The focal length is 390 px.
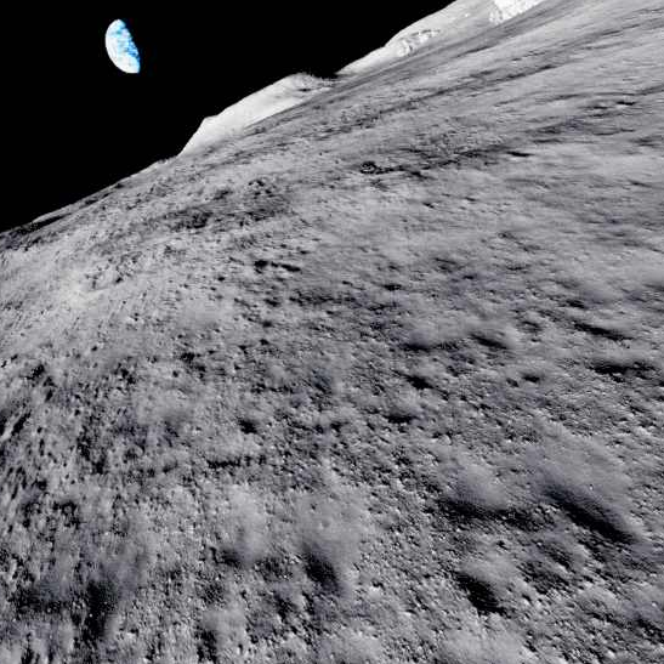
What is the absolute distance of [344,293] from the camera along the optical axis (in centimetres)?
1252

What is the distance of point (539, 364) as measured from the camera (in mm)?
7837

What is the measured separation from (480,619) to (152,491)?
7.02 meters

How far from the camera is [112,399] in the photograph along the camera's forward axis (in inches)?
490

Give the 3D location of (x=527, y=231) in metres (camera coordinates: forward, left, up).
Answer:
(11.79, -6.12, 3.16)

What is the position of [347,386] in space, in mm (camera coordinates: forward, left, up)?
(9199, -394, -1282)

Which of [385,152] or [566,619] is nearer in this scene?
[566,619]

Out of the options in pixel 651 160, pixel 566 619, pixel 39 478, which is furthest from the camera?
pixel 651 160

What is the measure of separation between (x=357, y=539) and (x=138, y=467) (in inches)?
234

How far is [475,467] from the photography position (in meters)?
6.65

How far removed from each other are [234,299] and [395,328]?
7.15 metres

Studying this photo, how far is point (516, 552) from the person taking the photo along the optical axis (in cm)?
548

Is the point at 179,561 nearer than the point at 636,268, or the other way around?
the point at 179,561

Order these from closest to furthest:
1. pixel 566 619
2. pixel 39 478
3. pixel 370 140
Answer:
pixel 566 619 < pixel 39 478 < pixel 370 140

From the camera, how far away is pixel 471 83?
30.1 meters

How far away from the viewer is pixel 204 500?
26.6 ft

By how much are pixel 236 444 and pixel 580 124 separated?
19445mm

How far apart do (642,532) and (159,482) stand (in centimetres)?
899

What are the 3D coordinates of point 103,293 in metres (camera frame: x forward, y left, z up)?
(22.37, 12.69, 2.20)

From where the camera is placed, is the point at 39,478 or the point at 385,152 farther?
the point at 385,152

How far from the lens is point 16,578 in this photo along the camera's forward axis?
8.28 m

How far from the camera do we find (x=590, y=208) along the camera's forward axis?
11.6 metres

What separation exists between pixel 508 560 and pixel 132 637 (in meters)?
6.06
